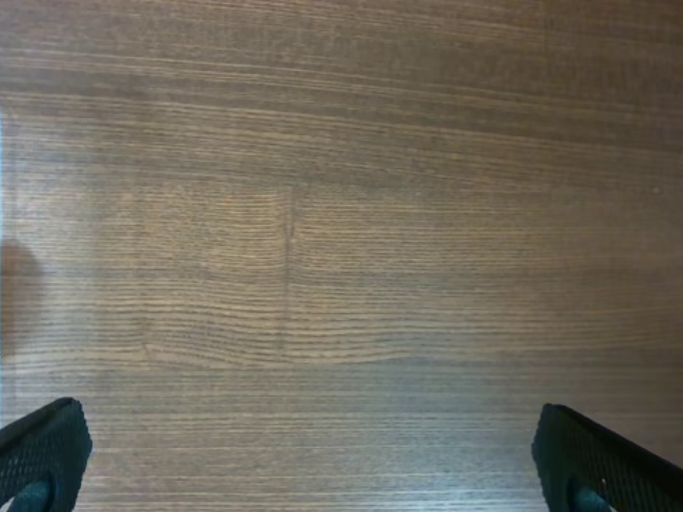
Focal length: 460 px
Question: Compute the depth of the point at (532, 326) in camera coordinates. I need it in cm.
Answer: It's about 29.1 cm away.

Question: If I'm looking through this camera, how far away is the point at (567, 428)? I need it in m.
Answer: Depth: 0.087 m.

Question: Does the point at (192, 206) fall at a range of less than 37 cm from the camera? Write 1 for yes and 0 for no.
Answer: 1

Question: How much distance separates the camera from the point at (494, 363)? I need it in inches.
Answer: I'd estimate 11.1 in.

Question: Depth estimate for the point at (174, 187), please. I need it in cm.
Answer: Maybe 24.8 cm.

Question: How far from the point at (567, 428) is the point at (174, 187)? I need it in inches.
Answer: It comes to 8.7 in.

